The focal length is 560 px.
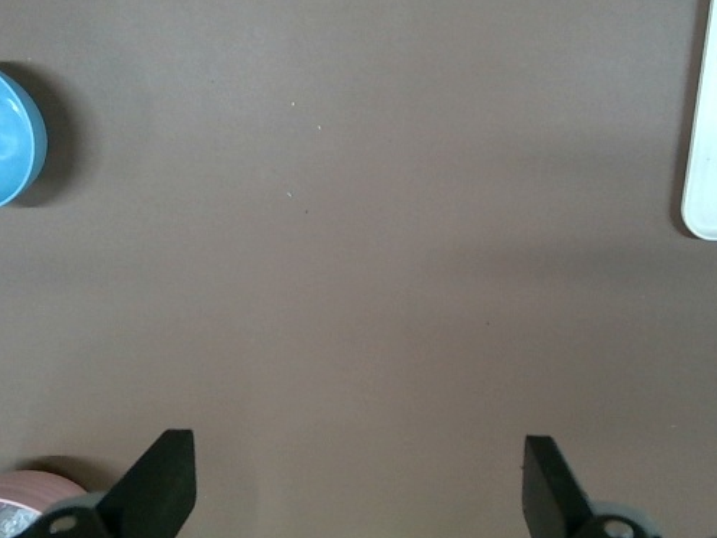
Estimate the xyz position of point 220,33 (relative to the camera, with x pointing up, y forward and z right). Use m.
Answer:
(0.214, 0.510, -0.125)

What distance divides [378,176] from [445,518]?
0.396 metres

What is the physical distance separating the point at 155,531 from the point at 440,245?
44.6 centimetres

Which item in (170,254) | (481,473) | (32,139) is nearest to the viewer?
(32,139)

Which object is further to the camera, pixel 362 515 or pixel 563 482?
pixel 362 515

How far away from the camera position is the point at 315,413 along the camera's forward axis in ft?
2.009

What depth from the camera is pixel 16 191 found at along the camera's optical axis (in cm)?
50.4

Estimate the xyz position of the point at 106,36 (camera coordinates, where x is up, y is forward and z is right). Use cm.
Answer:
(21.3, 51.8, -23.0)

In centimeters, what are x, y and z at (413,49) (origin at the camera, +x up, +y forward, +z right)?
(20.0, 50.2, 5.0)

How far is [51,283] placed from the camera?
59.0 cm

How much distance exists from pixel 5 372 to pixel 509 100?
1.948 feet

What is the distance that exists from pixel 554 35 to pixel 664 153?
0.509 feet

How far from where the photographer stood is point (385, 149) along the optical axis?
1.736ft

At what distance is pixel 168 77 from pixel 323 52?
0.481 feet

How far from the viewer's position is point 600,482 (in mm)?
615

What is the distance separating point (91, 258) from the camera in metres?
0.579

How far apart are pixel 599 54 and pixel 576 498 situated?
48.2cm

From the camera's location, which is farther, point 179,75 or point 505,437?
point 505,437

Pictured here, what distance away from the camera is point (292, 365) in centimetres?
59.8

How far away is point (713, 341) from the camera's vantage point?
0.561m

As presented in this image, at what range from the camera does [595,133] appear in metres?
0.511

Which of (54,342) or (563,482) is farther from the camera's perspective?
(54,342)

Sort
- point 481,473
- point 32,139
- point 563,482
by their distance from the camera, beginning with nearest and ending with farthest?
1. point 563,482
2. point 32,139
3. point 481,473
